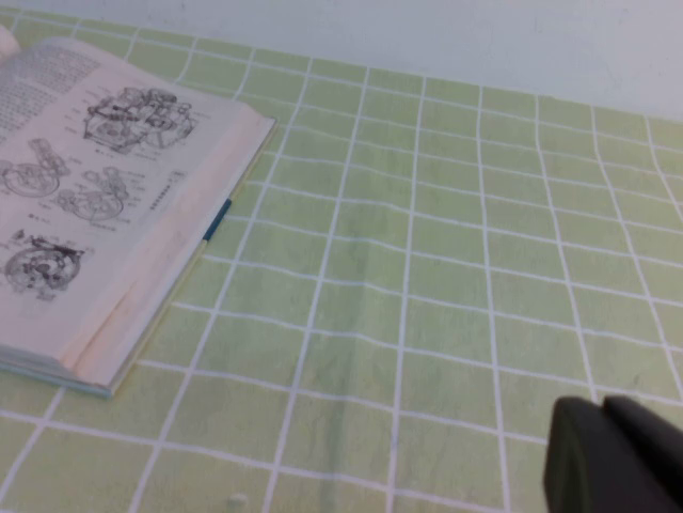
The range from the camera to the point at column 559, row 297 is 15.2 inches.
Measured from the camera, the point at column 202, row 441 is 10.8 inches away.
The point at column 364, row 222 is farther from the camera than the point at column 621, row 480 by 12.8 inches.
